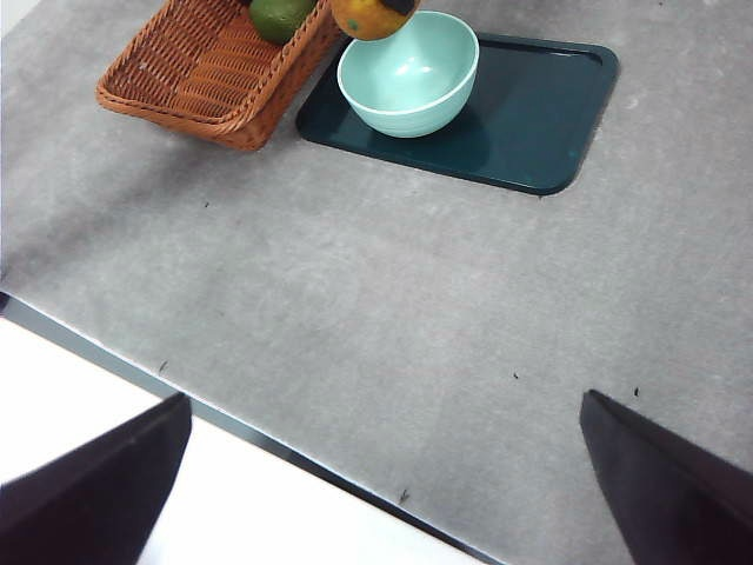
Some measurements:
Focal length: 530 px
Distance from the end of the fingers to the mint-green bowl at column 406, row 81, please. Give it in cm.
43.4 centimetres.
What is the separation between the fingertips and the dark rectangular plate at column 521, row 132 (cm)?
38.1 centimetres.
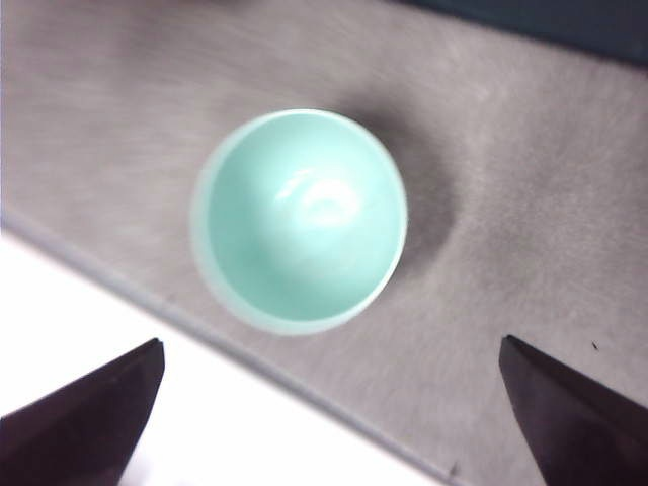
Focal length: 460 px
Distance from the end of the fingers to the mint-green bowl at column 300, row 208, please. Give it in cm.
18.8 centimetres.
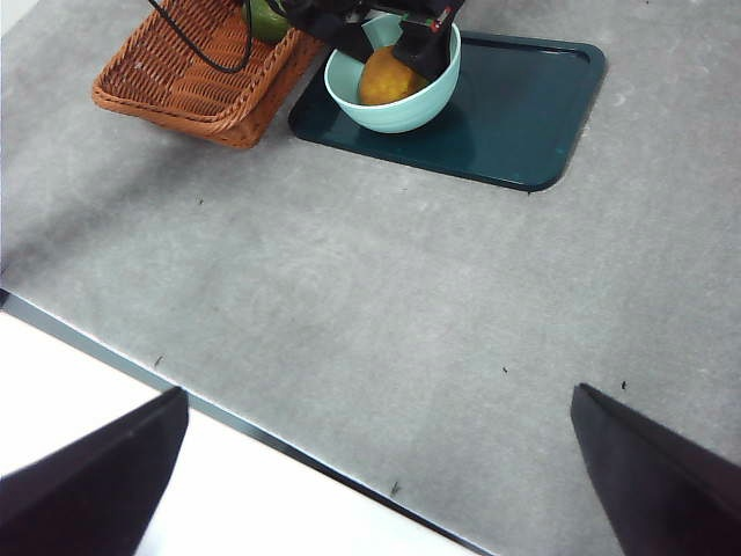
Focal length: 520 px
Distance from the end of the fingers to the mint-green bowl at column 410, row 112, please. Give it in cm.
34.0 centimetres.
